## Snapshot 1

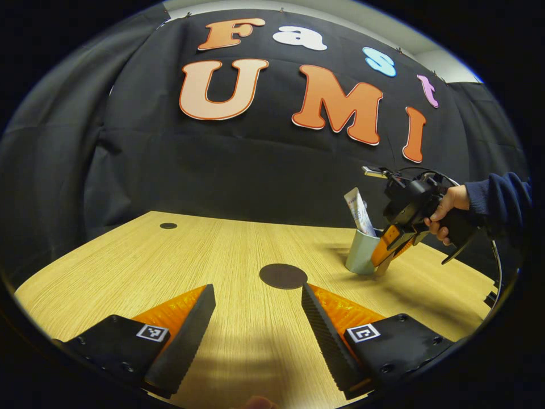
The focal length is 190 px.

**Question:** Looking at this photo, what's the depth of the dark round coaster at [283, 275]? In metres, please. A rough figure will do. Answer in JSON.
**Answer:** {"answer_m": 0.35}

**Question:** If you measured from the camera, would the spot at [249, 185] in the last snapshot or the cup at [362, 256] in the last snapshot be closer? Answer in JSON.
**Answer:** {"answer": "cup at [362, 256] in the last snapshot"}

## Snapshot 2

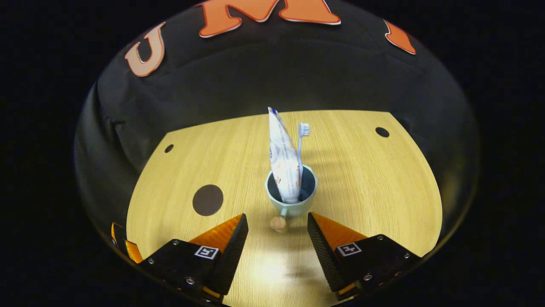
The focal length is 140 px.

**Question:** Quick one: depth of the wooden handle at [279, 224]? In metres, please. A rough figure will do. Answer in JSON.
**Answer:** {"answer_m": 0.16}

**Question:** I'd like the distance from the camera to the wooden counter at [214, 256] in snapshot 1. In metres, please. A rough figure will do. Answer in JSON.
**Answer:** {"answer_m": 0.39}

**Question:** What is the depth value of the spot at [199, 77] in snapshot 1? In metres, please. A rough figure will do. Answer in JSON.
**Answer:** {"answer_m": 0.50}

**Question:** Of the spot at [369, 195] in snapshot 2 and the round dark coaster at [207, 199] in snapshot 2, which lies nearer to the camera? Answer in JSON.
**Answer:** {"answer": "spot at [369, 195] in snapshot 2"}

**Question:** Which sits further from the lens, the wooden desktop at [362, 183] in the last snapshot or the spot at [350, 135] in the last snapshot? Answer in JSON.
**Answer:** {"answer": "spot at [350, 135] in the last snapshot"}

